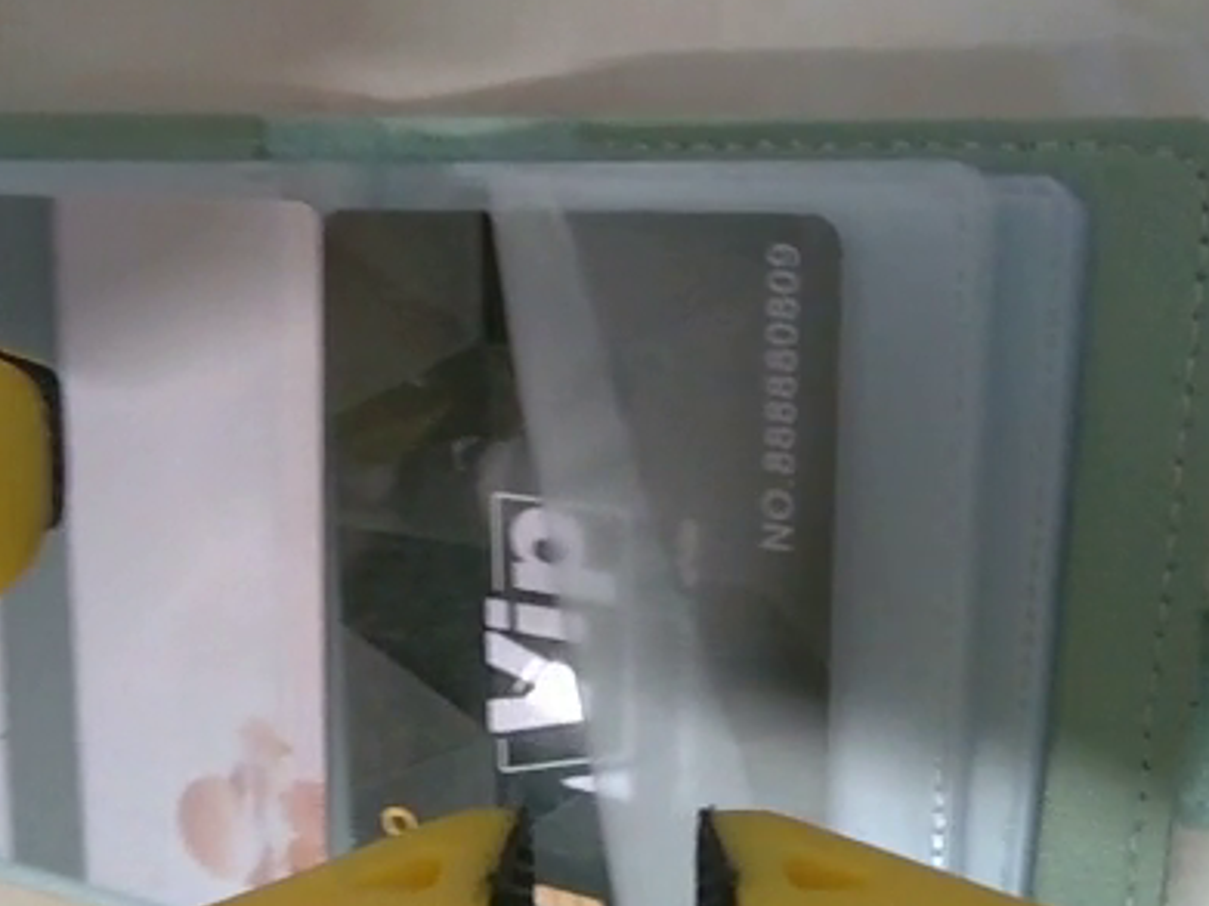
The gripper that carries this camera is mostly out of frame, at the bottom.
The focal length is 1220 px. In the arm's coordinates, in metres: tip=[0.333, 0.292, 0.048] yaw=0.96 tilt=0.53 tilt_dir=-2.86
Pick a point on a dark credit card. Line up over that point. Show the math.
Dark credit card: pixel (425, 459)
Going straight down, the gripper lands at: (723, 748)
Error right in the image ≈ -0.032 m
Error up in the image ≈ 0.026 m
Image right, in the arm's axes = (cos(yaw), sin(yaw)) = (cos(0.96), sin(0.96)) = (0.574, 0.819)
Image up, in the arm's axes = (-sin(yaw), cos(yaw)) = (-0.819, 0.574)
Move = error right × image right + error up × image up = -0.032 × (0.574, 0.819) + 0.026 × (-0.819, 0.574) = (-0.040, -0.011) m
Goal = tip + move = (0.333, 0.292) + (-0.040, -0.011) = (0.293, 0.281) m
Length of the move = √((-0.040)² + (-0.011)²) = 0.041 m
Lined up already (within 0.02 m)? 0.041 ≥ 0.02, so no
